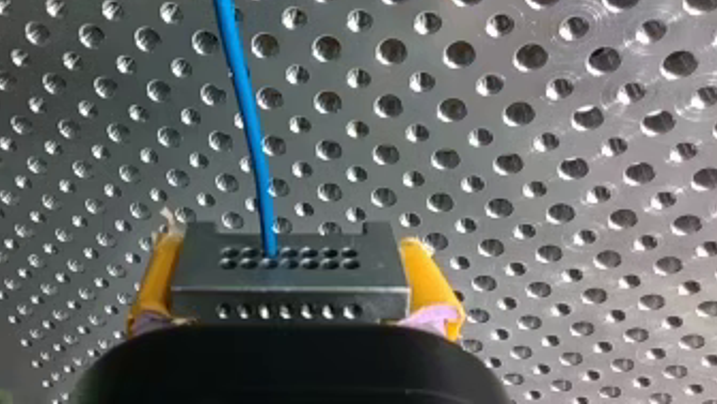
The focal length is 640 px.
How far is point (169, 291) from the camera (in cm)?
11.3
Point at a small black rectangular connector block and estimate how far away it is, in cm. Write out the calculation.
Position in the image: (331, 281)
Edges: (176, 272), (404, 272)
Apparent span = 404 - 176 = 228 px
True span: about 3.9 cm
Distance from the camera = focal length * true span / apparent span = 640 * 3.9 / 228 = 10.9 cm
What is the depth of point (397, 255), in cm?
11.4
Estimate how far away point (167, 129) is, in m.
0.24
